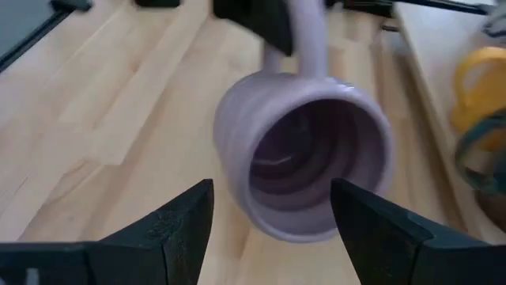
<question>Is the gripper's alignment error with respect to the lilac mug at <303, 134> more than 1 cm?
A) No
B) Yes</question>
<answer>B) Yes</answer>
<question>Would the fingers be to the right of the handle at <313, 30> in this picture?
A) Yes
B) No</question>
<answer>B) No</answer>
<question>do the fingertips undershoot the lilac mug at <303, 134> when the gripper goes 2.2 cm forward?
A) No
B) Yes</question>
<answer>B) Yes</answer>
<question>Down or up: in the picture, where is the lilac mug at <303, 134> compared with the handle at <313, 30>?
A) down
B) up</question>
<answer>A) down</answer>
